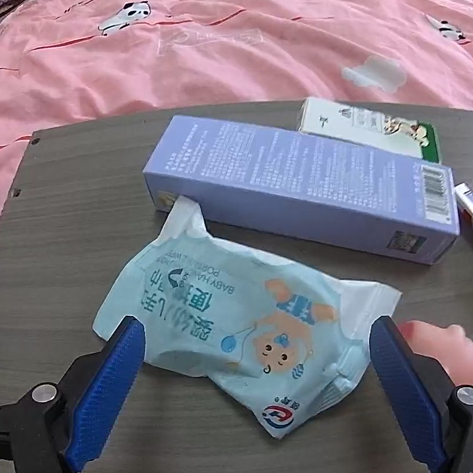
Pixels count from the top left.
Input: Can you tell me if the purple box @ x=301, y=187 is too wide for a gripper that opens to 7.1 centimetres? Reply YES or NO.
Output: NO
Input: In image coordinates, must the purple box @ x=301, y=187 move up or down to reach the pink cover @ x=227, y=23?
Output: up
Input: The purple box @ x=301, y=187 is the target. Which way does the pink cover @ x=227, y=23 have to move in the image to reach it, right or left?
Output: right
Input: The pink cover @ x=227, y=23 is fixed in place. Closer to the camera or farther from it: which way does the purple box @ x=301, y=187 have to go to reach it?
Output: farther
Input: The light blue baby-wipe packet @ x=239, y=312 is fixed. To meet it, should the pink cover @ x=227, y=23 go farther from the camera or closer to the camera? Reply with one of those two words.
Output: closer
